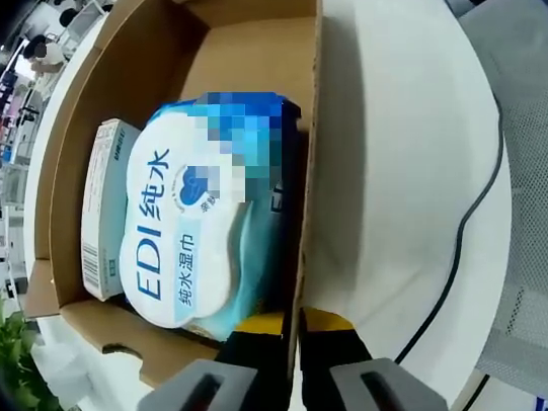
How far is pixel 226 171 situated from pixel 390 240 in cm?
10.7

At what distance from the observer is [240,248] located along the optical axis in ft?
0.28

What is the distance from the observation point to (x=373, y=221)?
4.94 inches

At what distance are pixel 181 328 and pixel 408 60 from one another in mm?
257

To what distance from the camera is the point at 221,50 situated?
0.16 metres

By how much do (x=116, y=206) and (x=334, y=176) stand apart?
0.14 m

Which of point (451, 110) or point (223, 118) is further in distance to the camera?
point (451, 110)

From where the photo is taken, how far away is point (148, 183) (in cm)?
9.1

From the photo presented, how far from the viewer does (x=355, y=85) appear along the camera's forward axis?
136 mm

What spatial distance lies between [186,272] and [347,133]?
0.13 m

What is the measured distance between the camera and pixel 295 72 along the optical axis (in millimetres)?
143

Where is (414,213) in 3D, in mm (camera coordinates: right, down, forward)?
(92, 4, 119)

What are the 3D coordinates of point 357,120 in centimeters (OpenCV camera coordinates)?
(5.7, -6.0, 13.3)

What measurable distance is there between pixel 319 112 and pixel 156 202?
119 mm

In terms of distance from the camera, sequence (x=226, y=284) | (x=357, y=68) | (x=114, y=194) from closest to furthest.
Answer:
(x=226, y=284) < (x=114, y=194) < (x=357, y=68)

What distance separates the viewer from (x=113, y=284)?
0.339ft

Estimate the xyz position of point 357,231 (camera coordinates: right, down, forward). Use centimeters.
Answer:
(5.2, 1.6, 12.7)

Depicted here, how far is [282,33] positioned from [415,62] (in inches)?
4.86

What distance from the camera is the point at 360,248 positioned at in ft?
0.41

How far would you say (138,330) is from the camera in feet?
0.29

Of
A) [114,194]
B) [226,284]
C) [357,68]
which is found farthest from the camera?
[357,68]

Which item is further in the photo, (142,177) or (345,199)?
(345,199)

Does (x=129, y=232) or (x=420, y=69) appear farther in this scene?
(x=420, y=69)
